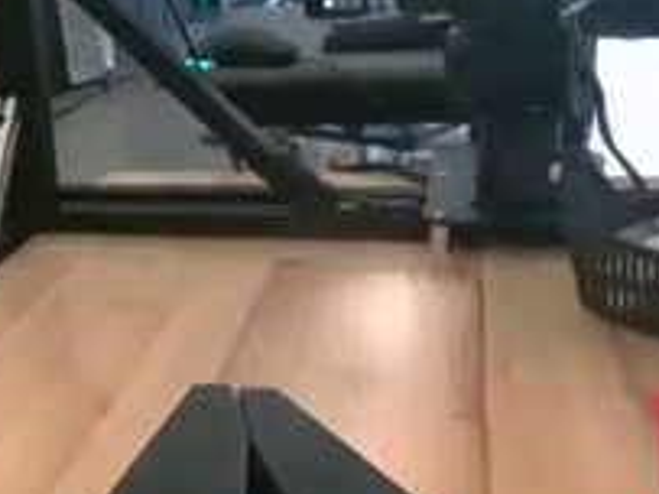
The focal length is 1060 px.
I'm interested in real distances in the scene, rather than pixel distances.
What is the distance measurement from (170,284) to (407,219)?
0.181 m

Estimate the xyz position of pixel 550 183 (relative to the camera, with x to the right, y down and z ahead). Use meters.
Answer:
(0.146, -0.043, 0.753)

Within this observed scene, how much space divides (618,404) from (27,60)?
0.464m

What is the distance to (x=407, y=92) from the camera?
3.523 feet

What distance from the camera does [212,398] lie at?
0.335 ft

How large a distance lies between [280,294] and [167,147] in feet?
1.108

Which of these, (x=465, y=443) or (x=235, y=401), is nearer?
(x=235, y=401)

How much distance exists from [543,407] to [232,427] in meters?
0.450

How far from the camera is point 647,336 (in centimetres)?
60.5

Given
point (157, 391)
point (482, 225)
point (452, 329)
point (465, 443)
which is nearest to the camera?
point (465, 443)

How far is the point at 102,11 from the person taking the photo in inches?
28.87

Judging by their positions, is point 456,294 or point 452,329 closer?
point 452,329

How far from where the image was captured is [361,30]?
115.0cm

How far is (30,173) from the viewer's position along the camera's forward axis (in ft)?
2.547

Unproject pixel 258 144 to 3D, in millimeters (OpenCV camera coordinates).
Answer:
(-54, -73, 762)

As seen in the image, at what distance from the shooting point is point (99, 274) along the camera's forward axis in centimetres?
70.6

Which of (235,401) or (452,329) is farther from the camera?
(452,329)

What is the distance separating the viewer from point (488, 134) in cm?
75.1

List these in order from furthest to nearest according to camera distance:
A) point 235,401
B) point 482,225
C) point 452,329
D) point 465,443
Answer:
point 482,225
point 452,329
point 465,443
point 235,401

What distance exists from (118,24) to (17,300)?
0.213m

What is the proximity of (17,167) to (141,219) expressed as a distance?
0.101 m

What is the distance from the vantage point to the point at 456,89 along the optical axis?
745 mm

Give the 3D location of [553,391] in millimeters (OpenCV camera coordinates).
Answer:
(107, 71, 545)
